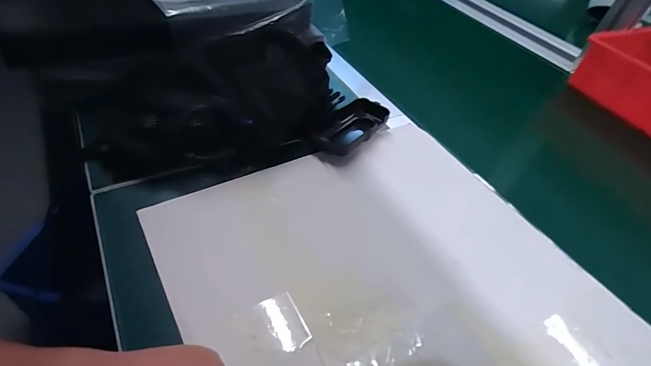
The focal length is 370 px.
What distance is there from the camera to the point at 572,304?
33.7 cm

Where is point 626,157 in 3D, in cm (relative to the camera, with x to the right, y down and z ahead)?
(52.5, -4.7, 66.2)

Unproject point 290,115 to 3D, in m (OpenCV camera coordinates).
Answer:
(-0.041, -0.079, 0.420)

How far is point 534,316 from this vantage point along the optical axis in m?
0.326

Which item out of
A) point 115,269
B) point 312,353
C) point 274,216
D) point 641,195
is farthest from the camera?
point 641,195

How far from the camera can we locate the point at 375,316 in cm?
29.6

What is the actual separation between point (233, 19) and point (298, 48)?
8.5 cm

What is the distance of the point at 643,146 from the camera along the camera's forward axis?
0.635 metres

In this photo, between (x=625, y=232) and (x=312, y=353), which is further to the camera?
(x=625, y=232)

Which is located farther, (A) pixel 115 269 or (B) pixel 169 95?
(B) pixel 169 95

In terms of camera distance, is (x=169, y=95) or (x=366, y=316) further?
(x=169, y=95)

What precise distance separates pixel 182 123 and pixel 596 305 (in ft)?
1.395

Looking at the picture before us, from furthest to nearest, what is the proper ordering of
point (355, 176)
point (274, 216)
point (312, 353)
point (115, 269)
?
1. point (355, 176)
2. point (274, 216)
3. point (115, 269)
4. point (312, 353)

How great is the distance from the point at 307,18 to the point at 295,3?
0.091ft

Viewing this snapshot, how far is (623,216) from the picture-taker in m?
0.671

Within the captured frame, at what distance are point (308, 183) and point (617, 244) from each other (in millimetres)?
635

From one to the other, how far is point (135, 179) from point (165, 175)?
0.028m

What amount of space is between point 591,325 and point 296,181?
0.966 ft

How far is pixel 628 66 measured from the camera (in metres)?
0.548

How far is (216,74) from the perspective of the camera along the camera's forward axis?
16.19 inches

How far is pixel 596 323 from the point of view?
327mm

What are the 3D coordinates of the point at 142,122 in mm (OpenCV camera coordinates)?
(-185, -61, 358)

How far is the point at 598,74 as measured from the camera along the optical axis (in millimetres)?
584
